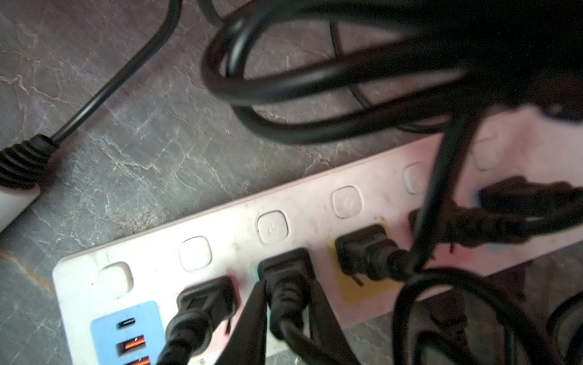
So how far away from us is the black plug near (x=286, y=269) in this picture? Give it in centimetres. 9.6 cm
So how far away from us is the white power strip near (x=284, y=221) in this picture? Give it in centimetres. 11.0 cm
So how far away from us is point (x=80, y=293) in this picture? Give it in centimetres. 10.3 cm
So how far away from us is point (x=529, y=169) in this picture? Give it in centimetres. 11.6 cm
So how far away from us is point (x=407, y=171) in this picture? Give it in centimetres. 11.4 cm
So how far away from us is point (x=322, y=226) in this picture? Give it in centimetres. 11.0 cm
